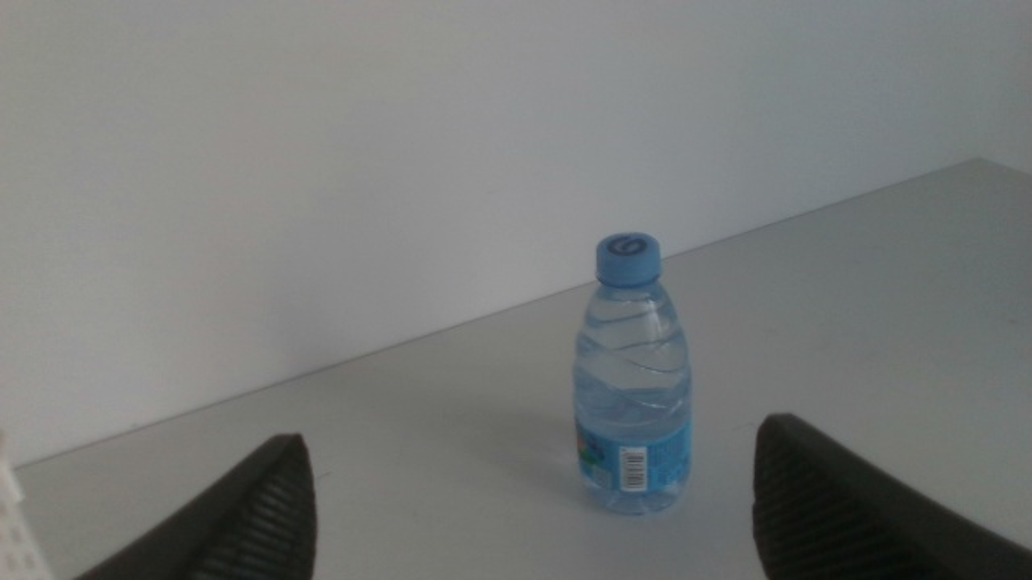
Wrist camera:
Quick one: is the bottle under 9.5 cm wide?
Yes
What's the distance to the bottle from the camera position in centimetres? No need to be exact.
Somewhere near 37 cm.
